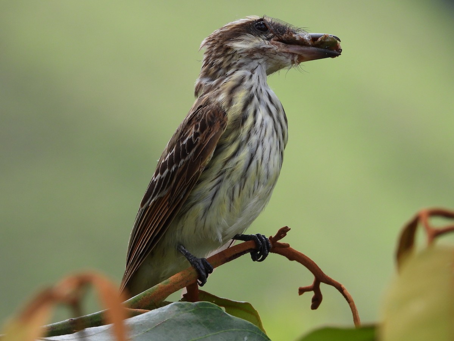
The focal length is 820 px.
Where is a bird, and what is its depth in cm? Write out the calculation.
Location: (220, 152)
Opposite edges: (133, 295), (283, 22)
Span in the image = sqrt((283 - 133)^2 + (295 - 22)^2) = 311 px
Physical span: about 12.0 cm
Depth = focal length * physical span / span in the image = 820 * 12.0 / 311 = 31.6 cm
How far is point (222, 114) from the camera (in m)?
0.310
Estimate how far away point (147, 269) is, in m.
0.335
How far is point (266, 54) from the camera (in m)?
0.338
